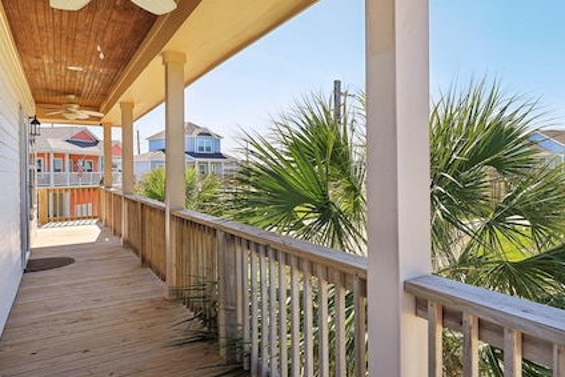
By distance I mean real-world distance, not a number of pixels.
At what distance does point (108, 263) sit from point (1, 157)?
7.97 feet

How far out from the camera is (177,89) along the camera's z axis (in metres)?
4.13

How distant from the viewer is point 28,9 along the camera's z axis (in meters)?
3.98

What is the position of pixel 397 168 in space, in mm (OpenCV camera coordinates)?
(384, -67, 1272)

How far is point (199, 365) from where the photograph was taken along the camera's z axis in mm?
2753

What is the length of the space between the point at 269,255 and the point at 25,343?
88.5 inches

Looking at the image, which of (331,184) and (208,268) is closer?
(331,184)

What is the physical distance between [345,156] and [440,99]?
67cm

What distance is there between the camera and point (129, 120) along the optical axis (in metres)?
6.99

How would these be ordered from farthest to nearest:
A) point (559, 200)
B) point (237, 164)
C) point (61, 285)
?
point (61, 285) > point (237, 164) > point (559, 200)

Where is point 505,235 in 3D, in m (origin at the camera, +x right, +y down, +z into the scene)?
(1.19, 0.25, 1.99)

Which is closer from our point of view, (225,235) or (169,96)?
(225,235)

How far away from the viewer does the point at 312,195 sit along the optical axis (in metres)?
2.30

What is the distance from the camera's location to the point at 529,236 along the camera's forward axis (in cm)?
199

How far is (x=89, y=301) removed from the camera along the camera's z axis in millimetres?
4173

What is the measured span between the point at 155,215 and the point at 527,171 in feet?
13.4

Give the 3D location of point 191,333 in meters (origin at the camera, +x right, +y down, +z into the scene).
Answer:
(-0.69, 1.13, 3.25)

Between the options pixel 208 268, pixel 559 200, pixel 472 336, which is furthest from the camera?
pixel 208 268

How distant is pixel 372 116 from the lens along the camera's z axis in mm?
1356

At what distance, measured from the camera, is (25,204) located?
5871 millimetres

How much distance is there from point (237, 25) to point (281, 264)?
2.20 m

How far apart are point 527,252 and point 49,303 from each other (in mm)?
4223
